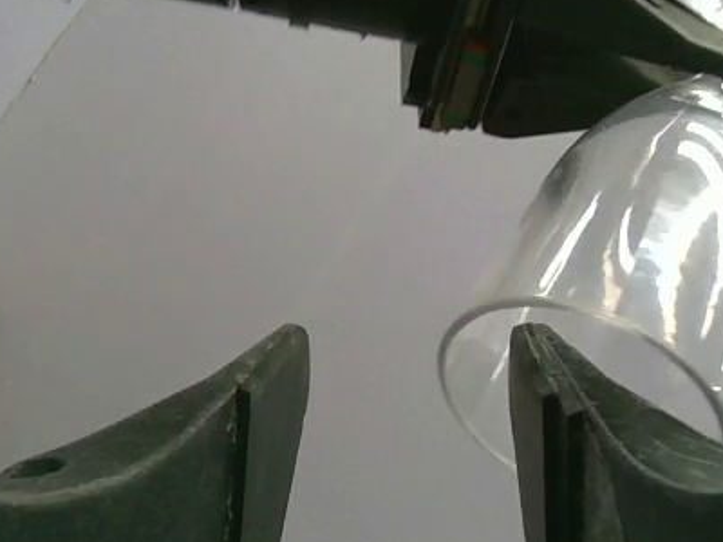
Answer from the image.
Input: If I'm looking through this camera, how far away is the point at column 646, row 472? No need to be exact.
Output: 7 centimetres
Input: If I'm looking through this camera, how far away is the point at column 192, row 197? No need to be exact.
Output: 74 centimetres
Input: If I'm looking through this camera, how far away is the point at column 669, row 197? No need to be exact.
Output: 17 centimetres
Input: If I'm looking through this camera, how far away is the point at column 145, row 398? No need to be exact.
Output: 71 centimetres
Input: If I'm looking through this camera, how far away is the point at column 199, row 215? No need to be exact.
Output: 73 centimetres
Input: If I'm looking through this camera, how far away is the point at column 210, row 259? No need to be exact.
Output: 72 centimetres
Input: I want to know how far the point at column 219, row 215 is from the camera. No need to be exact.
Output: 73 centimetres
